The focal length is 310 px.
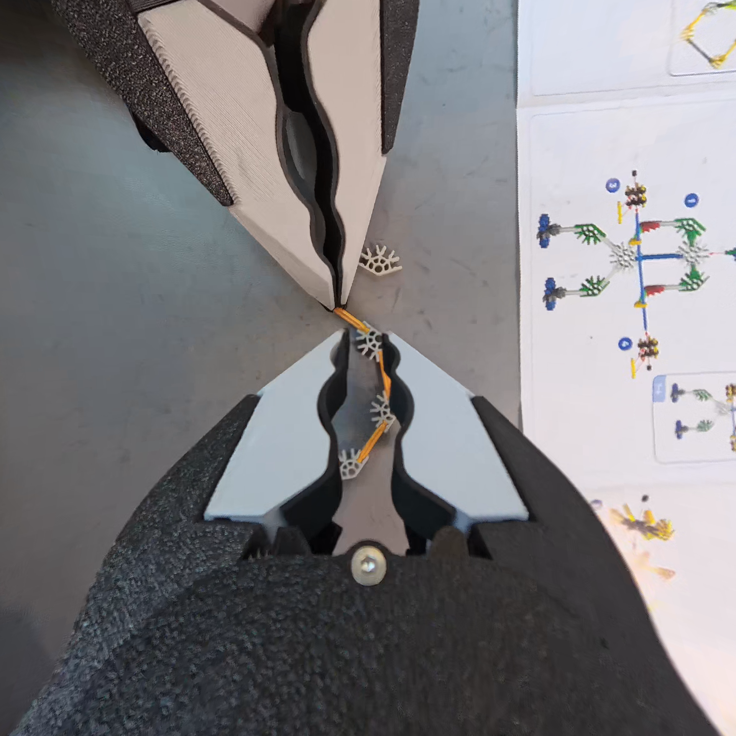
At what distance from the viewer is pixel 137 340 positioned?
0.535ft

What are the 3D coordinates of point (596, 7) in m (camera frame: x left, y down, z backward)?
(-0.107, -0.168, -0.144)

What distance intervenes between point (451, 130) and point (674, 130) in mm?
105

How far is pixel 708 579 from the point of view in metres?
0.16

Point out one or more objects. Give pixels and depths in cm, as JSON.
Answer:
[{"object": "instruction sheet", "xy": [637, 279], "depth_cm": 15.3}]

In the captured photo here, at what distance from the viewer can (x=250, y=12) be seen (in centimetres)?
9.1

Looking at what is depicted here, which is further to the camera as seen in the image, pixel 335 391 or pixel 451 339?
pixel 451 339

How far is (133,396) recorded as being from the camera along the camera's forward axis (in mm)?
165

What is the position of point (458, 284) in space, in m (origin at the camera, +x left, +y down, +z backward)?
(-0.046, -0.042, -0.157)

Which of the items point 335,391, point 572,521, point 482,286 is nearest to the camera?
point 572,521

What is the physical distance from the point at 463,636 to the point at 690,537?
7.84 inches

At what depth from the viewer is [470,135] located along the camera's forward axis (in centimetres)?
15.1

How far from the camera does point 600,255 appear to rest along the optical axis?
0.503ft

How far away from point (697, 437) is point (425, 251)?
168mm

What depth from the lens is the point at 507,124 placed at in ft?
0.49

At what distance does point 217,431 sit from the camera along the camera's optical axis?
8.3 centimetres

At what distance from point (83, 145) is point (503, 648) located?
0.25 meters

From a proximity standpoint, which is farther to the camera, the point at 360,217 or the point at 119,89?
the point at 360,217
